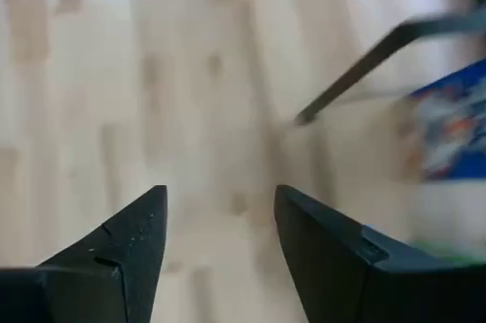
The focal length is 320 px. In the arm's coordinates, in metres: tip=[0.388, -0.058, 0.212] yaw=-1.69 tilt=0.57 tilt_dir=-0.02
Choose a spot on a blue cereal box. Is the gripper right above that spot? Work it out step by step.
Blue cereal box: pixel (459, 124)
Where the gripper would land: (221, 213)
Error right in the picture ≈ 0.153 m
Error up in the picture ≈ 0.054 m
Picture right, in the arm's axes = (cos(yaw), sin(yaw)) = (cos(-1.69), sin(-1.69)) = (-0.119, -0.993)
Picture up, in the arm's axes = (-sin(yaw), cos(yaw)) = (0.993, -0.119)
Move = error right × picture right + error up × picture up = 0.153 × (-0.119, -0.993) + 0.054 × (0.993, -0.119) = (0.035, -0.158) m
New position = tip + move = (0.388, -0.058) + (0.035, -0.158) = (0.423, -0.216) m
Length of the move = √(0.035² + (-0.158)²) = 0.162 m
Lined up (within 0.02 m)? 0.162 ≥ 0.02, so no
